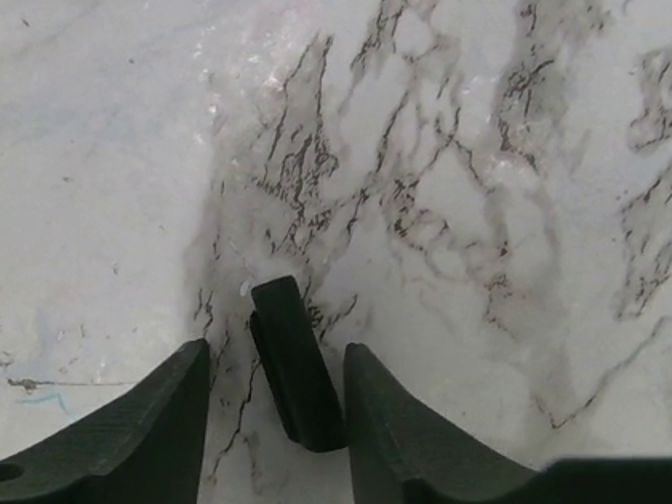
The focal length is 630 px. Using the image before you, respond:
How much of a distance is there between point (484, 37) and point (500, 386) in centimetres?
8.5

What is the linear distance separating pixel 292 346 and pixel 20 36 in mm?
98

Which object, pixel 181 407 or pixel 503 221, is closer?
pixel 181 407

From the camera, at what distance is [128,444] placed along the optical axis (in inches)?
3.35

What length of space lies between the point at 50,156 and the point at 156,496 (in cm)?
9.1

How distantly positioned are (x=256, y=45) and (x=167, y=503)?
0.104m

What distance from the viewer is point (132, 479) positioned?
0.079 metres

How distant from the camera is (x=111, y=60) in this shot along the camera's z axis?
0.484 ft

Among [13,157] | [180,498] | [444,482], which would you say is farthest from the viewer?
[13,157]

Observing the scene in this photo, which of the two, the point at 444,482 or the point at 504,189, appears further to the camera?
the point at 504,189

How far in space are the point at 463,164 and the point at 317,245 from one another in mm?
40

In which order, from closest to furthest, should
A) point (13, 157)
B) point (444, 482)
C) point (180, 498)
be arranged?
point (444, 482)
point (180, 498)
point (13, 157)

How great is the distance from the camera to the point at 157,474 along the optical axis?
0.093 m

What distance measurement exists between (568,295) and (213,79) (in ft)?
0.331

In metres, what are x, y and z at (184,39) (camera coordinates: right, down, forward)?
(-0.036, -0.050, 0.149)

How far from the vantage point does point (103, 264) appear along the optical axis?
14.8 cm

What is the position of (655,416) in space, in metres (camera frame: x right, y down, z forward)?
(0.080, 0.041, 0.159)

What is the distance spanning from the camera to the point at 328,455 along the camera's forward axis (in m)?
0.153

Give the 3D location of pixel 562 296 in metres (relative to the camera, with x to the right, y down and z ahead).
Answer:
(0.055, 0.011, 0.156)

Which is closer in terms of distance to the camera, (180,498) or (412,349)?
(180,498)

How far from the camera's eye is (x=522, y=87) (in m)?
0.154

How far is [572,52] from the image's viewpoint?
155 mm

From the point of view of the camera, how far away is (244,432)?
0.498 feet
